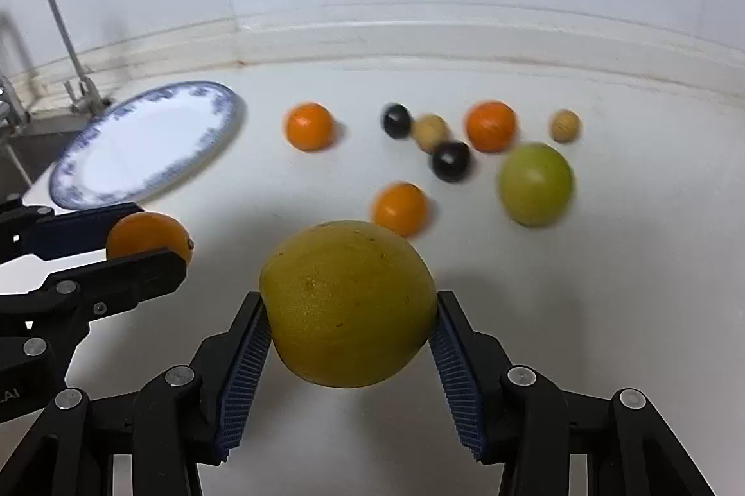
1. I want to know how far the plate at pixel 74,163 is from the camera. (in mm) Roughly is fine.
359 mm.
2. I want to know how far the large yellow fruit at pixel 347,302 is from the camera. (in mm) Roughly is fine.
90 mm.
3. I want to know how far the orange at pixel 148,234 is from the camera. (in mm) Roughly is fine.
145 mm.
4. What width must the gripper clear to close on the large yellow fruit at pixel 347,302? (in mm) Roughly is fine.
44 mm.
